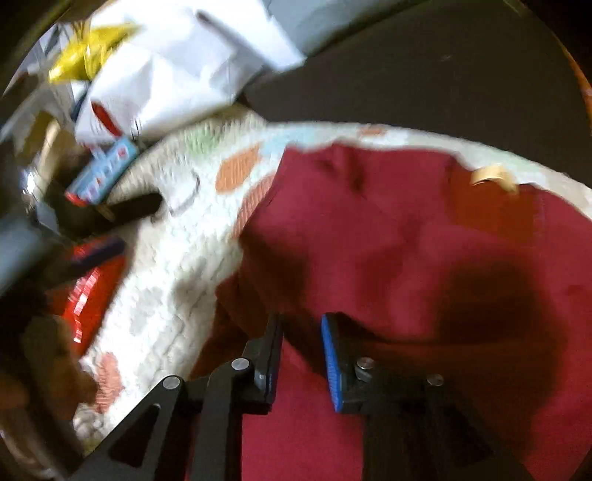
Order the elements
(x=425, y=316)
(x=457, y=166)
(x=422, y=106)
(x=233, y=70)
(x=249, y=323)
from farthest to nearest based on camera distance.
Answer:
1. (x=233, y=70)
2. (x=422, y=106)
3. (x=457, y=166)
4. (x=249, y=323)
5. (x=425, y=316)

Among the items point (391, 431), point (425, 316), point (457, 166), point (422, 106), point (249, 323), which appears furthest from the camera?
point (422, 106)

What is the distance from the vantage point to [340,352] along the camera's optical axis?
8.6 cm

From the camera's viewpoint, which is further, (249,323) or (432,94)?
(432,94)

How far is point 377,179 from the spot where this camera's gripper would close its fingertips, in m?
0.149

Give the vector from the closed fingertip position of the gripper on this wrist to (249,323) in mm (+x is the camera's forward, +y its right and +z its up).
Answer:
(32, -36, -9)

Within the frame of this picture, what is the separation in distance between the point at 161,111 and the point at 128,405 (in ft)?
1.707

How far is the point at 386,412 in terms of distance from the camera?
0.180 feet

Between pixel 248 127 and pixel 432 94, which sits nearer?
pixel 432 94

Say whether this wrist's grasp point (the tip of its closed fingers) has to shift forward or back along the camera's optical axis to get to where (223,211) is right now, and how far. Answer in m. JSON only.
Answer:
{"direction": "forward", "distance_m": 0.149}

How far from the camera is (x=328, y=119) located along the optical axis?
32.0cm

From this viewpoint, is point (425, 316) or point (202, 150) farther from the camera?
point (202, 150)

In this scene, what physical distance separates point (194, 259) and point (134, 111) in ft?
1.320

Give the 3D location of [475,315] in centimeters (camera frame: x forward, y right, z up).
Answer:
(11.5, 11.9, -3.6)

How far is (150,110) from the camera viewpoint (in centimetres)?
33.0

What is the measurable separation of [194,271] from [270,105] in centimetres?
34.7

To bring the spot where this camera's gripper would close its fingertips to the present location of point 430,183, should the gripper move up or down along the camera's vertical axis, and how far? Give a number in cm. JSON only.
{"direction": "up", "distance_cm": 10.7}

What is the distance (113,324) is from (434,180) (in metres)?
0.442

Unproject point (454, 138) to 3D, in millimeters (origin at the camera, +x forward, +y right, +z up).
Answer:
(211, 202, 158)

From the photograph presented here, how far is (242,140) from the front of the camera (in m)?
0.388

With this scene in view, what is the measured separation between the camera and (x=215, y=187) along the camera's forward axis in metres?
0.320

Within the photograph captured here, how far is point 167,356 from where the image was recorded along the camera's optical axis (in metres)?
0.196

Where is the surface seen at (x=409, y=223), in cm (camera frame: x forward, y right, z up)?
(16.4, 8.8, 3.0)

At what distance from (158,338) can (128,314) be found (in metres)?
0.091

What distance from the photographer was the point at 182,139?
16.33 inches

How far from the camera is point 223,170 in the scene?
340mm

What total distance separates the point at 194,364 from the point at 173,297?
0.090 meters
